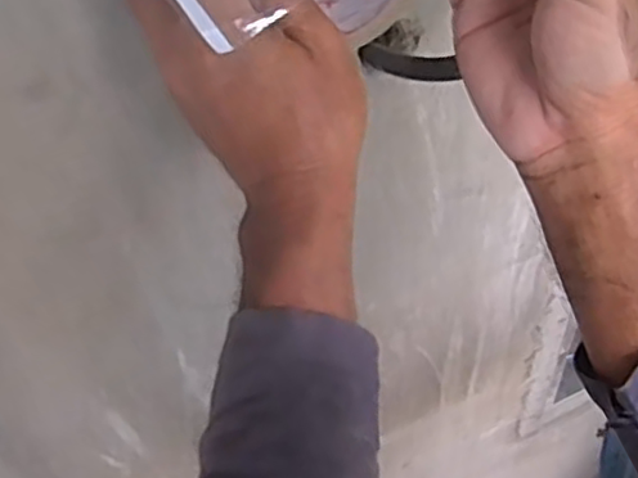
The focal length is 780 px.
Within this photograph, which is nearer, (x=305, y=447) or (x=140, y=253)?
(x=305, y=447)

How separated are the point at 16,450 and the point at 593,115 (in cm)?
57.5

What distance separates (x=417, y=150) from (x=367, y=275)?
149 mm

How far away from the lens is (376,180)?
60.2 cm

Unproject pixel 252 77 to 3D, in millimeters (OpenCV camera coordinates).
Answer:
(-25, -69, 350)

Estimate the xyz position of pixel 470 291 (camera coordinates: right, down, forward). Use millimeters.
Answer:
(161, 55, 807)

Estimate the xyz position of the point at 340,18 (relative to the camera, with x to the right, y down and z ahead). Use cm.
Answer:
(1.3, -11.1, 40.5)

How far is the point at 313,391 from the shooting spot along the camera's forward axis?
0.33m

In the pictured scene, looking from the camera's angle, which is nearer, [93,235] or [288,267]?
[288,267]

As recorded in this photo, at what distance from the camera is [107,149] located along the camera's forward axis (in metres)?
0.49

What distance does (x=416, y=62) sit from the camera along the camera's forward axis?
48.6cm

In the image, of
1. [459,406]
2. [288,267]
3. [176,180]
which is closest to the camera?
[288,267]

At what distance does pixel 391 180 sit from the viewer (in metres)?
0.61

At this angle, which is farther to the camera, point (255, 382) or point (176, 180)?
point (176, 180)

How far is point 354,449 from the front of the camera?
1.103 ft

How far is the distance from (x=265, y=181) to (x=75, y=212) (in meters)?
0.20

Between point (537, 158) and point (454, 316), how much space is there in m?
0.53

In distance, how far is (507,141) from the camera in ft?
1.10

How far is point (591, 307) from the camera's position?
0.35m

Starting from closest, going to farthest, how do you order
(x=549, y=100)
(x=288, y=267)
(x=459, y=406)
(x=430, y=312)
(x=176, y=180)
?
(x=549, y=100) → (x=288, y=267) → (x=176, y=180) → (x=430, y=312) → (x=459, y=406)

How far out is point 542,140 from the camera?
32.3 cm

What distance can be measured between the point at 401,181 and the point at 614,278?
30.0 cm

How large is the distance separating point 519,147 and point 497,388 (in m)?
0.79
